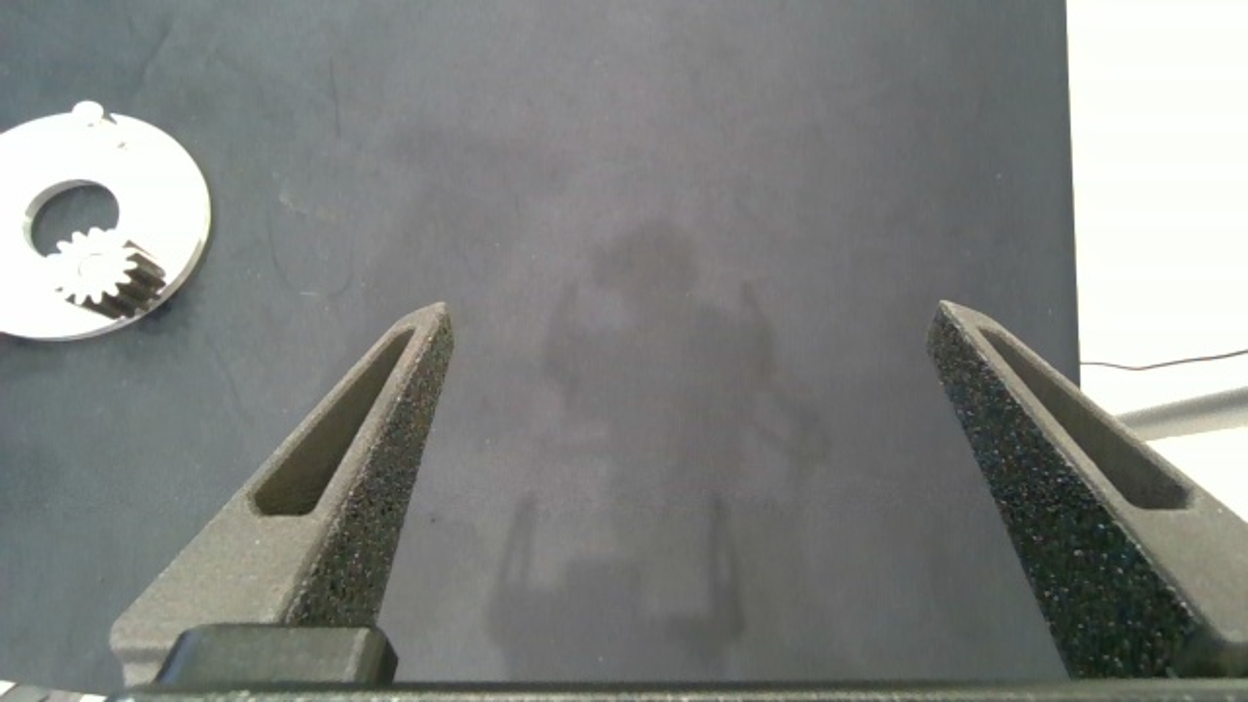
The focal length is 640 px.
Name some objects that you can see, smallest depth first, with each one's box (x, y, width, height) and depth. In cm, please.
- small white gear: [49, 228, 117, 92], 31.6 cm
- silver metal ring: [0, 101, 211, 238], 36.0 cm

